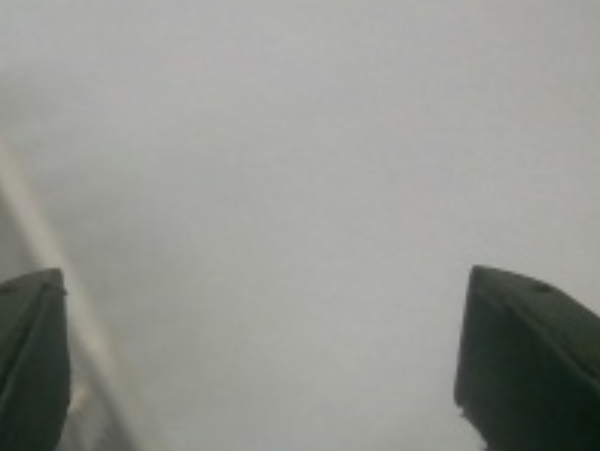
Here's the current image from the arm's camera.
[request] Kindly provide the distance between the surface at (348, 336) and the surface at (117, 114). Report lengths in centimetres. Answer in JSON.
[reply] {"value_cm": 12.0}
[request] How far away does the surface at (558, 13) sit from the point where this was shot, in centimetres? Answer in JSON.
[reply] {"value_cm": 35.0}
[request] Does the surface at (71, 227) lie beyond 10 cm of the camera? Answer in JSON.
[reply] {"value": true}
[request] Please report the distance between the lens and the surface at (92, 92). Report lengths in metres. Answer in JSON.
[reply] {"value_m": 0.248}
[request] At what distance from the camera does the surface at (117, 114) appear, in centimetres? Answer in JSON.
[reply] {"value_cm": 24.8}
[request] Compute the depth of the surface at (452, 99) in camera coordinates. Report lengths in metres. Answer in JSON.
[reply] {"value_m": 0.304}
